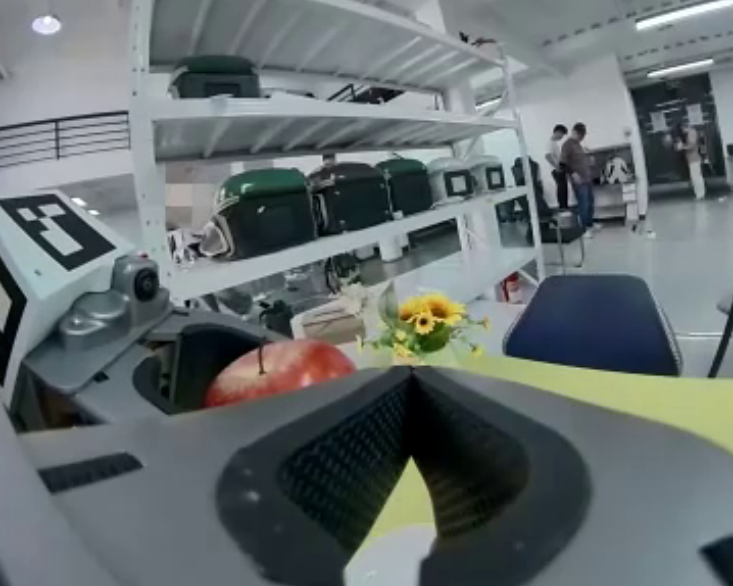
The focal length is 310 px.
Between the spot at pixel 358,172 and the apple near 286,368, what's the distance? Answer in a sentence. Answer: As the crow flies, the spot at pixel 358,172 to the apple near 286,368 is 101.8 cm.
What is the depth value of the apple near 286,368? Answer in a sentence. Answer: The estimated depth of the apple near 286,368 from the camera is 14.8 cm.
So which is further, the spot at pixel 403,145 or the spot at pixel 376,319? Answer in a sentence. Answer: Depth comparison of the spot at pixel 403,145 and the spot at pixel 376,319: the farther is the spot at pixel 403,145.
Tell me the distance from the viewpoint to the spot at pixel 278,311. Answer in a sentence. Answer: The range from the camera to the spot at pixel 278,311 is 95.9 cm.
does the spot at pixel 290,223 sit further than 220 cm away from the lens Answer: No.
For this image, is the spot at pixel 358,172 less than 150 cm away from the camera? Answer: Yes.
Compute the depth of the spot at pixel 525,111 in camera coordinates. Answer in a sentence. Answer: Measured from the camera, the spot at pixel 525,111 is 442.7 cm away.
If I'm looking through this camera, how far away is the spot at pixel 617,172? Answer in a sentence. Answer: The picture puts the spot at pixel 617,172 at a depth of 359.8 cm.
